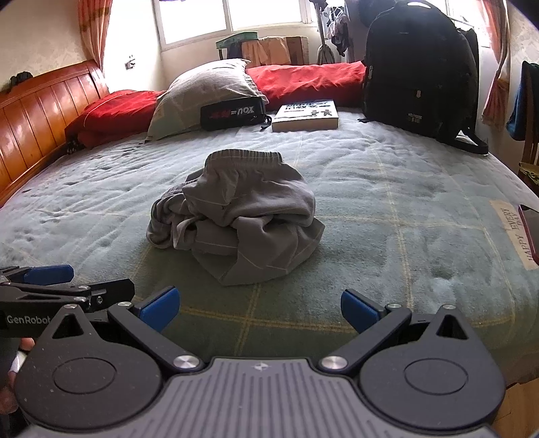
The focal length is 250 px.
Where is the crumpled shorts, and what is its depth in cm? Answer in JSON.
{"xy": [236, 219], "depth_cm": 23.7}
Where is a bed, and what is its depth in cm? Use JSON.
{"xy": [404, 209], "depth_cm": 31.1}
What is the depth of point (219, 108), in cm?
73.2
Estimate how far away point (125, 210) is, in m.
0.407
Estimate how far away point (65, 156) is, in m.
1.052
